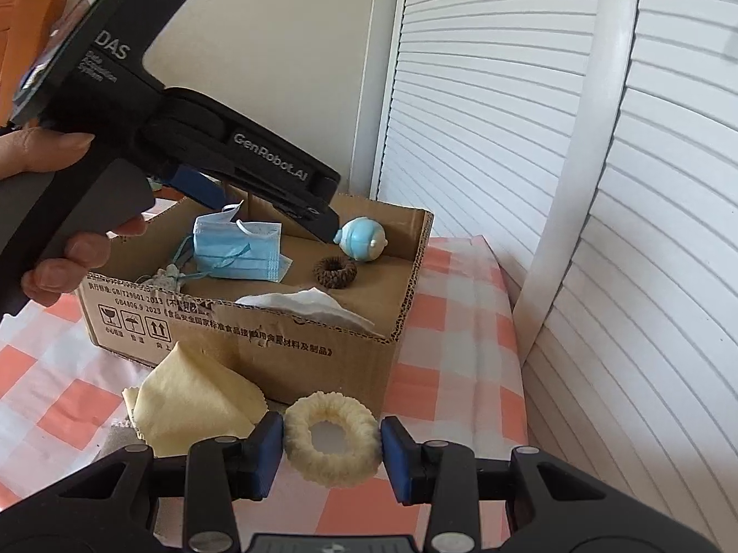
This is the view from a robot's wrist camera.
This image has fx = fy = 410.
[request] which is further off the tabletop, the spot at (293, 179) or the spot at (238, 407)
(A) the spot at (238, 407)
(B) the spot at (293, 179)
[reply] (B) the spot at (293, 179)
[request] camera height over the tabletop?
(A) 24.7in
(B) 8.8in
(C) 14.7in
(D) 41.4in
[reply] (B) 8.8in
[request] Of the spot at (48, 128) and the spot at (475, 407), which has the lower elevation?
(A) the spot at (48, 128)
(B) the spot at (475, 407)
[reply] (B) the spot at (475, 407)
